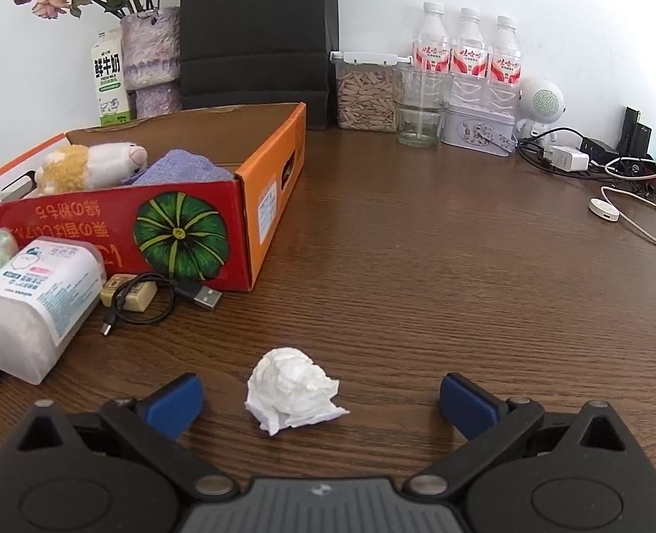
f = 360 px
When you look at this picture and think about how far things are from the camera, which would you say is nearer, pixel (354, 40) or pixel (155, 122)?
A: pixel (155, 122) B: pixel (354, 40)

A

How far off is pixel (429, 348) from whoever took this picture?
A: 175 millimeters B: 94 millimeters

A

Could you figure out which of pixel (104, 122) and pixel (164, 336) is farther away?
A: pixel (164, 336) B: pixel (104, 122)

B

